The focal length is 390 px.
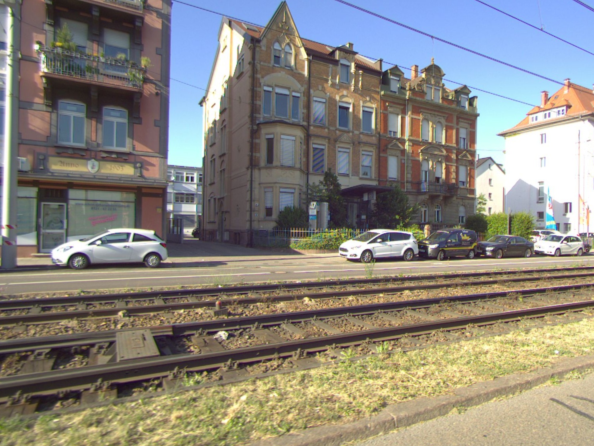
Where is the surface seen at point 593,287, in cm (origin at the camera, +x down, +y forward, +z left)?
(167, 992, -796)

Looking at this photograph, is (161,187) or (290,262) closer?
(290,262)

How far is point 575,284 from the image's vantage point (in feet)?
32.3

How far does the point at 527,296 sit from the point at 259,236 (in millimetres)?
21421

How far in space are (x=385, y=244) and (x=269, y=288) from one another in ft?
42.7

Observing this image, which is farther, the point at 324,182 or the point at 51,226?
the point at 324,182

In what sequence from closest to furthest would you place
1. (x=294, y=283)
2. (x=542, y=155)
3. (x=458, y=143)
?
(x=294, y=283) → (x=458, y=143) → (x=542, y=155)

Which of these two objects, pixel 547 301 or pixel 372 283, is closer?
pixel 547 301

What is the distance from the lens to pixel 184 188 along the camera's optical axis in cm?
6741

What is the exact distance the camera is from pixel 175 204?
67.0 m

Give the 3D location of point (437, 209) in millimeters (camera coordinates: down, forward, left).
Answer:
(-1273, 36912, -13547)

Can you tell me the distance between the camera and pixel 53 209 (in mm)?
19528

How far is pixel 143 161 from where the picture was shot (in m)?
20.4

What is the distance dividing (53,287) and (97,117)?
1315 centimetres

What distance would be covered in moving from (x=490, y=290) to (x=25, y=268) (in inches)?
580

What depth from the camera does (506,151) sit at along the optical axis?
58.0 m

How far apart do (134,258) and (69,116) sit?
7925 millimetres

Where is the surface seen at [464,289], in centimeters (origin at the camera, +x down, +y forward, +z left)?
(157, 933, -410)

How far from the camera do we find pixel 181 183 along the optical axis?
2653 inches

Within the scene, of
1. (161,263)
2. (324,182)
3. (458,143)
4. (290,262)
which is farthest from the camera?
(458,143)

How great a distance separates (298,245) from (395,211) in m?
9.52

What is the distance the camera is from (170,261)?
17.5 metres

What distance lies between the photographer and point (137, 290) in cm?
830
